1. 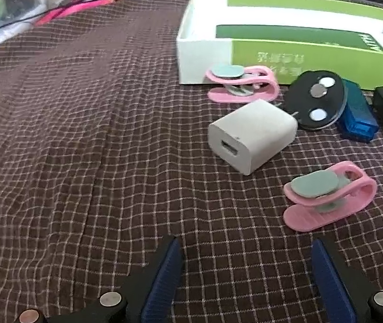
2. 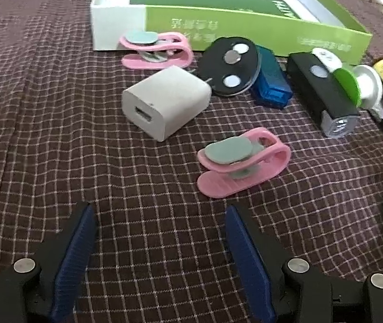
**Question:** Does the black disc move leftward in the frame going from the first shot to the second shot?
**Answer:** yes

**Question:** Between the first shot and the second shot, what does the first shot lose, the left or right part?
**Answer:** right

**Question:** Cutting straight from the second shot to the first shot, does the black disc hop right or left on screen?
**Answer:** right

